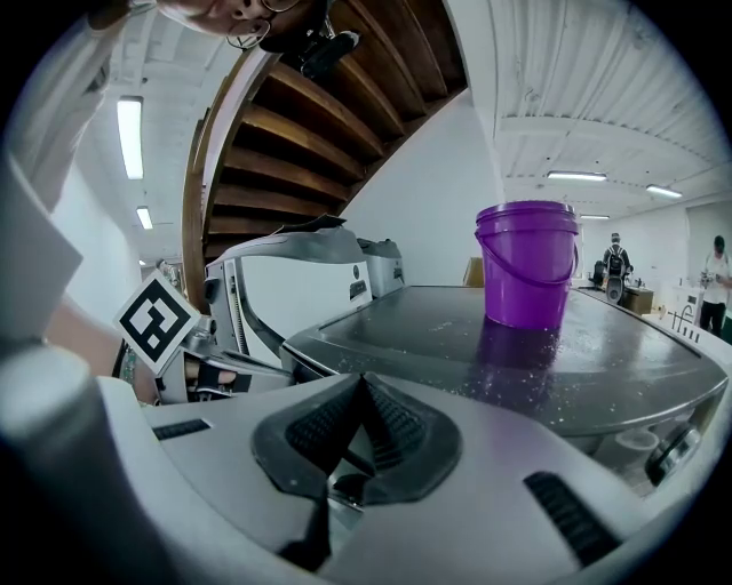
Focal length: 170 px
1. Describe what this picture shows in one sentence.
A wide fisheye view over a gripper shows a purple bucket on a shiny dark tabletop in a white room, with a wooden staircase overhead and people nearby.
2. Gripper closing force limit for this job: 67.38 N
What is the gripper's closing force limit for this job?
The closing force limit is 67.38 N.
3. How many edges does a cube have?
Twelve edges
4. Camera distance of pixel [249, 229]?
Around 4.2 ft
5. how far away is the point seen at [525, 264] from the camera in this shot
Around 0.6 ft
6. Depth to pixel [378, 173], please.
Around 4.8 ft
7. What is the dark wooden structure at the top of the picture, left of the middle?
It is a wooden staircase seen from below.
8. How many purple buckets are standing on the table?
There is one purple bucket on the table.
